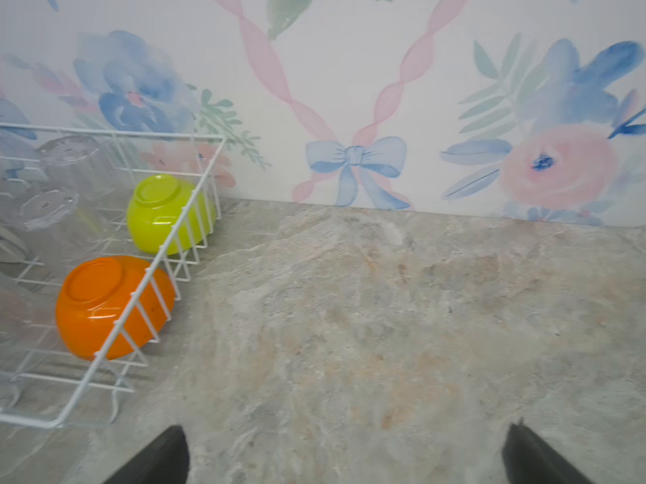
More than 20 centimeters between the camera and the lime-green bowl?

Yes.

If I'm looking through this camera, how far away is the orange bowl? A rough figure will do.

Roughly 34 centimeters from the viewpoint.

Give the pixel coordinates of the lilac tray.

No lilac tray in view, so I can't say.

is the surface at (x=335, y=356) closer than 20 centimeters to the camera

No.

